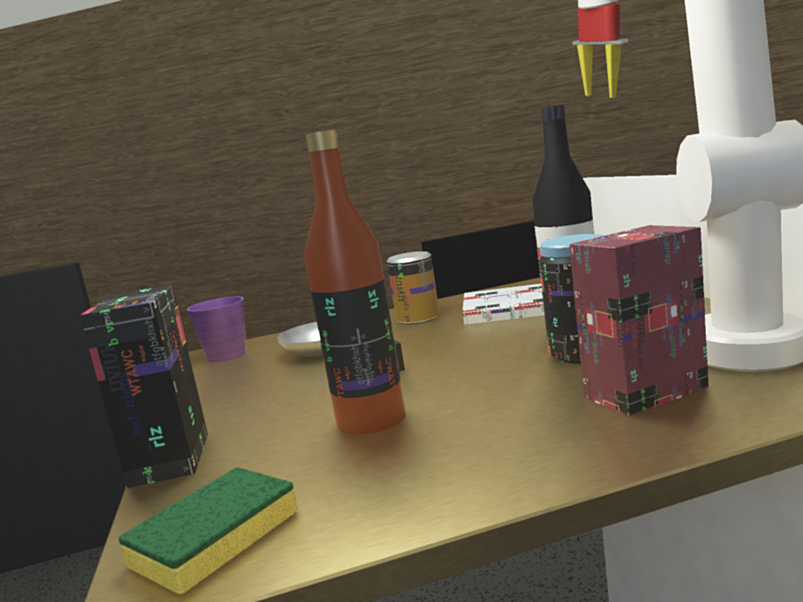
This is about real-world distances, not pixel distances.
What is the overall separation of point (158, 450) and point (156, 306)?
138 millimetres

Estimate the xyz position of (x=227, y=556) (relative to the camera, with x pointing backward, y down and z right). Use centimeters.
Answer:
(-45.0, 18.4, -12.6)

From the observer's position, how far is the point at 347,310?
23.83 inches

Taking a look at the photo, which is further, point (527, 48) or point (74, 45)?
point (74, 45)

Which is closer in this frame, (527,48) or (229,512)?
(229,512)

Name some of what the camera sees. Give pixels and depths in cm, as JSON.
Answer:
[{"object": "box", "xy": [146, 384], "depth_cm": 58.0}, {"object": "can", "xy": [413, 288], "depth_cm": 101.0}]

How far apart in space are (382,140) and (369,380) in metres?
3.56

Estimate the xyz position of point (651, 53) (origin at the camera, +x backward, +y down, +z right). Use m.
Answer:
(-3.604, -1.429, 1.444)

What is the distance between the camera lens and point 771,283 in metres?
0.64

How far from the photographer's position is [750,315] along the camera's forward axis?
2.112 feet

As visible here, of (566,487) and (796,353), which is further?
(796,353)

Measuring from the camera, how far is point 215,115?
417.1 centimetres

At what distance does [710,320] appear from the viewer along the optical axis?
0.71 meters

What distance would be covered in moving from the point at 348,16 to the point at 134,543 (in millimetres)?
3930

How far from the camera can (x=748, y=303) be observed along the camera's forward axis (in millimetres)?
641

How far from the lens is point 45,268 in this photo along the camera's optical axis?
2.08 metres

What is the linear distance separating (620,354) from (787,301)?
356 millimetres

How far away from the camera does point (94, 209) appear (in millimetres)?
4506
